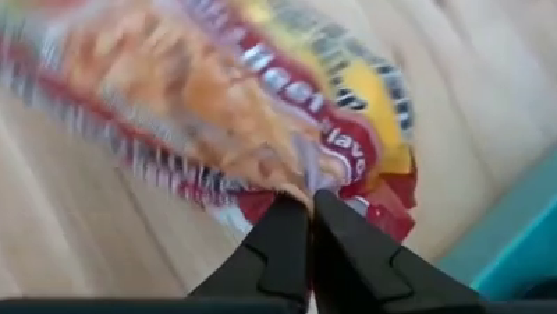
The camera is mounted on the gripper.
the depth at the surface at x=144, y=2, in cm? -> 12.0 centimeters.
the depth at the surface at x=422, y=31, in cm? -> 22.5 centimeters.
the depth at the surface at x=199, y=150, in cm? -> 10.6 centimeters.
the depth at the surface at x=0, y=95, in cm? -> 20.3 centimeters.
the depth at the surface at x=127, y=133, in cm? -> 11.2 centimeters.
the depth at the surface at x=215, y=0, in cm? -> 12.7 centimeters.
